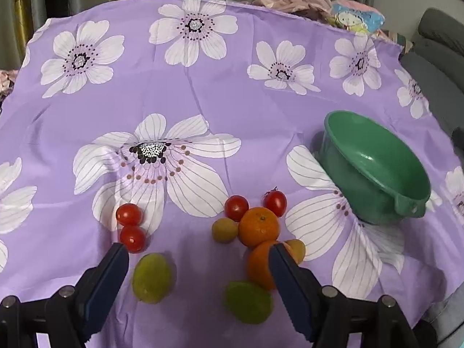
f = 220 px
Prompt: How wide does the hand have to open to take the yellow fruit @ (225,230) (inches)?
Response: About 1.0in.

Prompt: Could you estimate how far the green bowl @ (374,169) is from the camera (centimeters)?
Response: About 31.2cm.

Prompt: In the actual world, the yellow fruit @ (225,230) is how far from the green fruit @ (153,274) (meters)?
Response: About 0.084m.

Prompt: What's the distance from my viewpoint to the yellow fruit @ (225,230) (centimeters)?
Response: About 21.6cm.

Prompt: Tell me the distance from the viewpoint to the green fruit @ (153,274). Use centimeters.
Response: About 17.0cm.

